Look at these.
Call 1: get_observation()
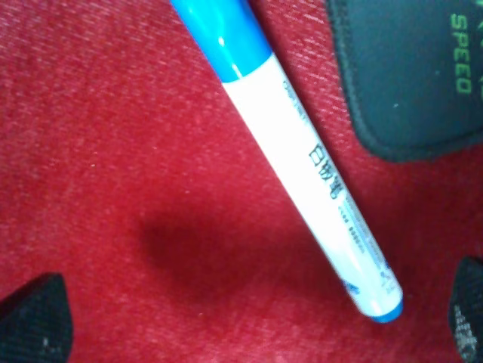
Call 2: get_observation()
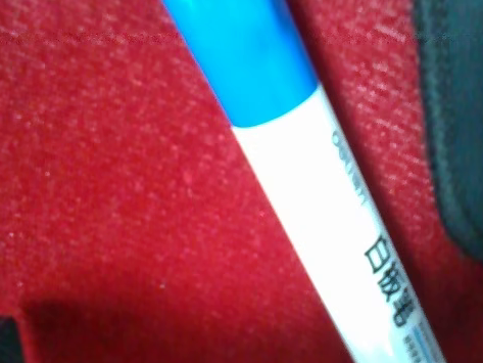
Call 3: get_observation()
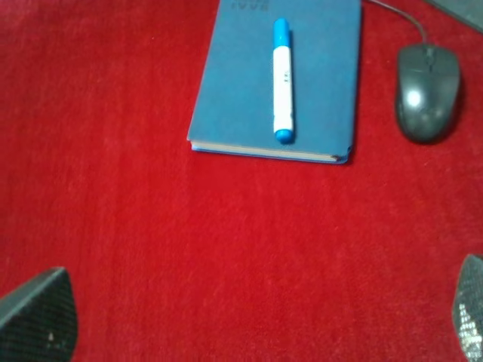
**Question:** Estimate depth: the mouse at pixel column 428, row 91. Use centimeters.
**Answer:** Looks like 42.2 cm.

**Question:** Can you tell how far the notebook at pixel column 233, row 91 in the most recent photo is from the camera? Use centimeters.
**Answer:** It's roughly 46.2 cm from the lens.

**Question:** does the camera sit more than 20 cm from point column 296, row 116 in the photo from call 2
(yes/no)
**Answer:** No

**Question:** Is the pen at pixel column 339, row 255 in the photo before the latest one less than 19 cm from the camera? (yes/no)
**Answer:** Yes

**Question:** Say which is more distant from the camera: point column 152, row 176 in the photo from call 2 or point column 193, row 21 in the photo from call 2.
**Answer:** Point column 152, row 176 in the photo from call 2 lies farther out.

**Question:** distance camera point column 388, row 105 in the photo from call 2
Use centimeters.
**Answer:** I'd estimate 10.8 cm.

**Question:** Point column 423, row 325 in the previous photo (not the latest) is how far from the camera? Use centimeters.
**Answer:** It's 11.5 cm away.

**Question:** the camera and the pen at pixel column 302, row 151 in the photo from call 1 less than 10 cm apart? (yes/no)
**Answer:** No

